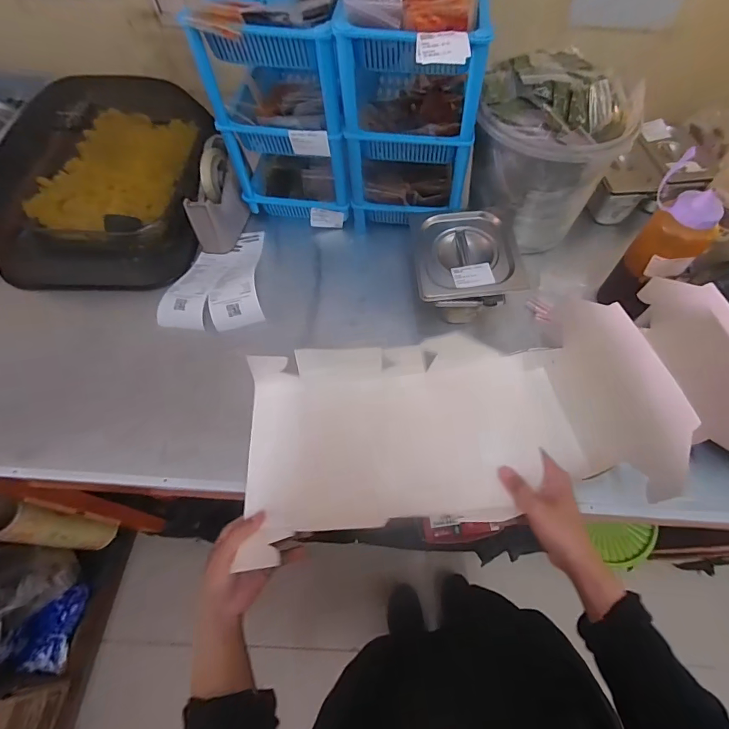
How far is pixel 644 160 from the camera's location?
69.7 cm

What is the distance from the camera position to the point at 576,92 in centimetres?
51.5

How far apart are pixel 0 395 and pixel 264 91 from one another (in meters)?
0.69

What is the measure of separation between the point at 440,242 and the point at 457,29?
0.27 meters

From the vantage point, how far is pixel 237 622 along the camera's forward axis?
1.508 ft

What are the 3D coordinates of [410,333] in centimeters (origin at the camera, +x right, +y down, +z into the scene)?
(8.3, -5.4, 68.6)

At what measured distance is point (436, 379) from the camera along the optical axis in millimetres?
523

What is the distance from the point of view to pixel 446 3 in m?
0.46

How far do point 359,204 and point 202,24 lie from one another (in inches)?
12.27

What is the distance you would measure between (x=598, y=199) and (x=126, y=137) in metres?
0.94

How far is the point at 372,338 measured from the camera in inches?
27.08

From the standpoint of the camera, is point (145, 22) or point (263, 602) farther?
point (263, 602)

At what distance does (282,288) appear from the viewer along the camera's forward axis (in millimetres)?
723

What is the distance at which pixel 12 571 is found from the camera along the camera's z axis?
101.7 cm

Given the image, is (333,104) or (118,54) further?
(118,54)

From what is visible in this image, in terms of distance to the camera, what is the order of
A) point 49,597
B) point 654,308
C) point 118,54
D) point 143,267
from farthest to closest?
point 49,597 > point 118,54 > point 143,267 > point 654,308

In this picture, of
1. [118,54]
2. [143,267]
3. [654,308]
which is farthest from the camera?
[118,54]

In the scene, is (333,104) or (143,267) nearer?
(333,104)

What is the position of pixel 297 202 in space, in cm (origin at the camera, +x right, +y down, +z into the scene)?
(-11.9, -30.7, 78.6)

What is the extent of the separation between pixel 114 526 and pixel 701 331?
133.1cm

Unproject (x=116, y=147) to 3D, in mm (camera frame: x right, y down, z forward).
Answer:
(-490, -438, 873)

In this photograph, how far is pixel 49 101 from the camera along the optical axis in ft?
2.52

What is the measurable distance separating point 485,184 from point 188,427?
0.60 metres
